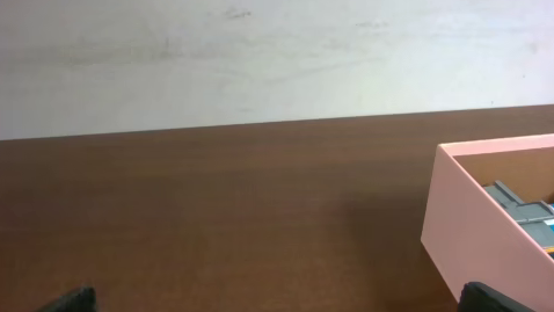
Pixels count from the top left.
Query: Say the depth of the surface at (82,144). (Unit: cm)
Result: Approximately 61 centimeters.
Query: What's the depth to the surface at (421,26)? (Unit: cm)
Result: Approximately 57 centimeters.
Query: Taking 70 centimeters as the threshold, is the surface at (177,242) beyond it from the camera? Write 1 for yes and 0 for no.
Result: 0
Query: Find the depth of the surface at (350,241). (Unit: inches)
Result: Approximately 14 inches.
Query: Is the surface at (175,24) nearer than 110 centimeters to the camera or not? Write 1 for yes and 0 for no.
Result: 1
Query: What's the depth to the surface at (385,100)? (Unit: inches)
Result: Approximately 24 inches.
